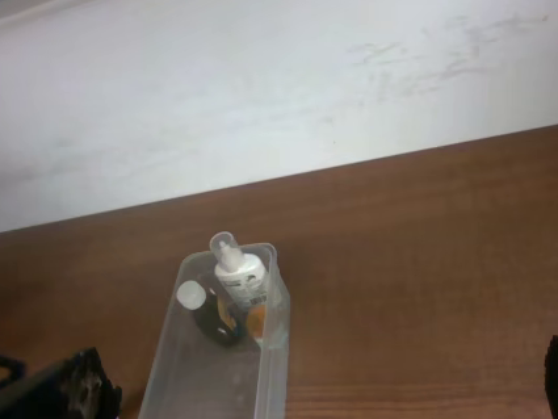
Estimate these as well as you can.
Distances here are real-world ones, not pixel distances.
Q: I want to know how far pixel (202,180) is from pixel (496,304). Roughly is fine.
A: approx. 53 centimeters
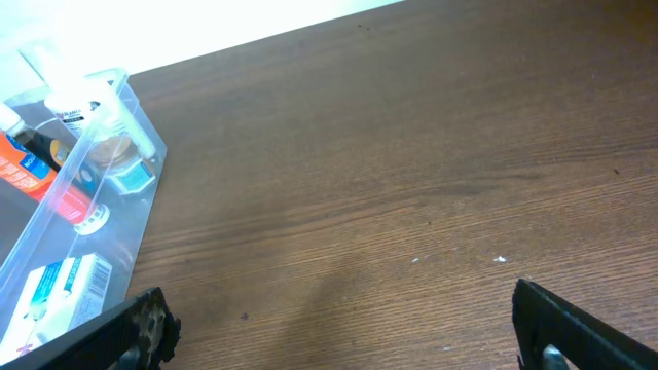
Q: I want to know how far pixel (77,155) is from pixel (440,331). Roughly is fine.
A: approx. 27 centimeters
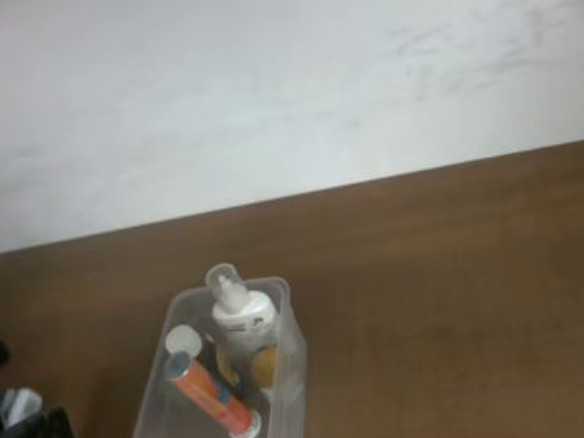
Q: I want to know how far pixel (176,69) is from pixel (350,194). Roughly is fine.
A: approx. 28 centimeters
